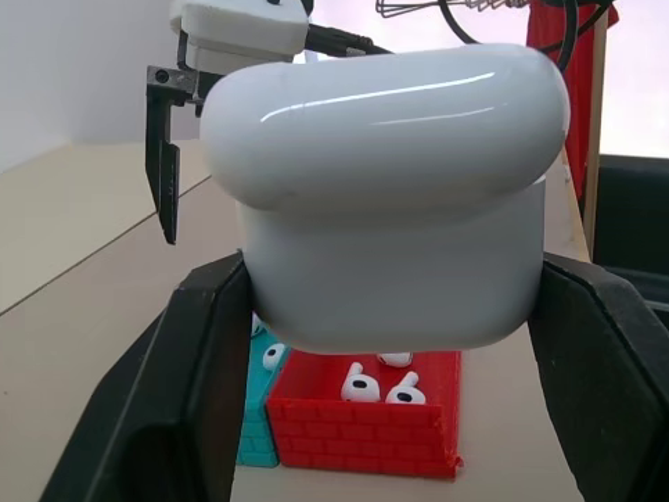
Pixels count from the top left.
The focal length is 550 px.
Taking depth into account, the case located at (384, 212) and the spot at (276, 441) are 16 cm apart.
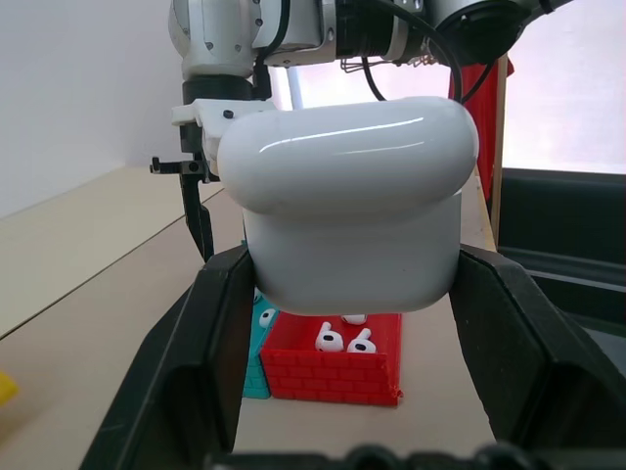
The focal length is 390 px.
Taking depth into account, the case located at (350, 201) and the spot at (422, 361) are 18 cm apart.
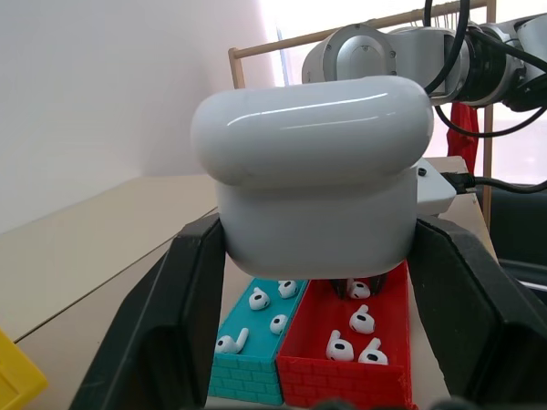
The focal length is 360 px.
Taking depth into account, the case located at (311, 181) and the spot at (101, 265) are 45 cm apart.
